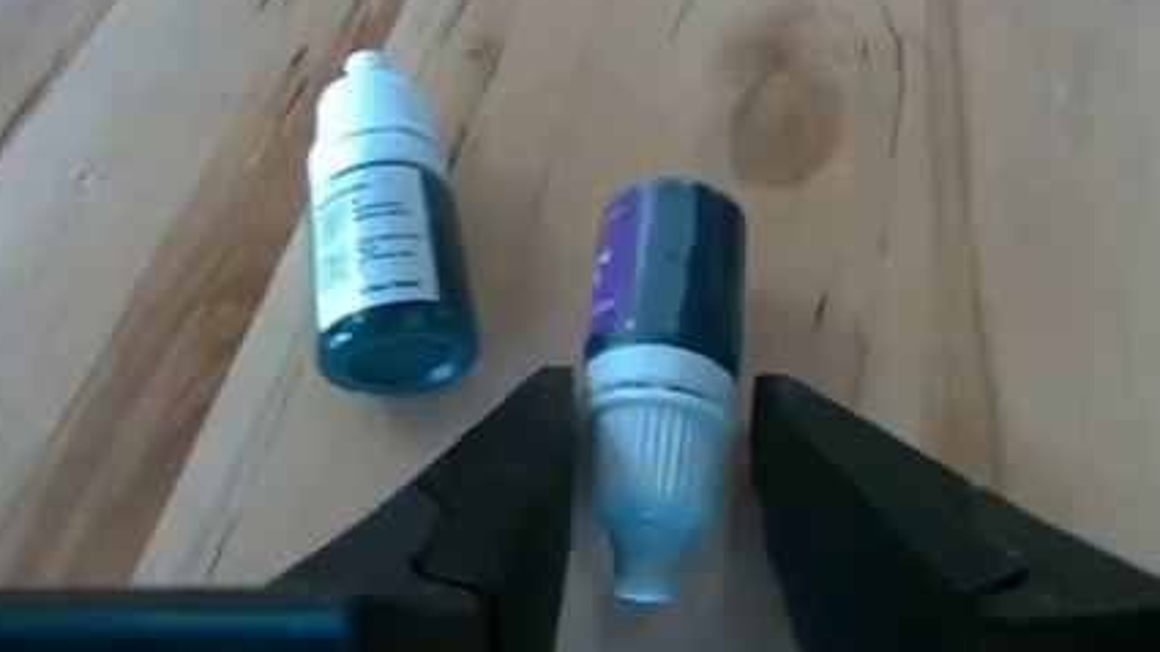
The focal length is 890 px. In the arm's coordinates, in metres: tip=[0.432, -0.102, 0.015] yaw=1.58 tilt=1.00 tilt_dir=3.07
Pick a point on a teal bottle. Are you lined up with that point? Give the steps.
Teal bottle: pixel (386, 255)
Going straight down, the gripper lands at: (679, 417)
Error right in the image ~ -0.037 m
Error up in the image ~ 0.013 m
Image right, in the arm's axes = (cos(yaw), sin(yaw)) = (cos(1.58), sin(1.58)) = (-0.009, 1.000)
Image up, in the arm's axes = (-sin(yaw), cos(yaw)) = (-1.000, -0.009)
Move = error right * image right + error up * image up = -0.037 * (-0.009, 1.000) + 0.013 * (-1.000, -0.009) = (-0.013, -0.037) m
Goal = tip + move = (0.432, -0.102) + (-0.013, -0.037) = (0.419, -0.139) m
Distance to move = sqrt((-0.013)**2 + (-0.037)**2) = 0.039 m
Lined up (within 0.02 m)? 0.039 >= 0.02, so no
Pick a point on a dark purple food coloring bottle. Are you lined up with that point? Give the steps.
Dark purple food coloring bottle: pixel (667, 271)
Going straight down, the gripper lands at: (679, 417)
Error right in the image ~ -0.004 m
Error up in the image ~ 0.011 m
Image right, in the arm's axes = (cos(yaw), sin(yaw)) = (cos(1.58), sin(1.58)) = (-0.009, 1.000)
Image up, in the arm's axes = (-sin(yaw), cos(yaw)) = (-1.000, -0.009)
Move = error right * image right + error up * image up = -0.004 * (-0.009, 1.000) + 0.011 * (-1.000, -0.009) = (-0.011, -0.004) m
Goal = tip + move = (0.432, -0.102) + (-0.011, -0.004) = (0.421, -0.106) m
Distance to move = sqrt((-0.011)**2 + (-0.004)**2) = 0.012 m
Lined up (within 0.02 m)? 0.012 < 0.02, so yes
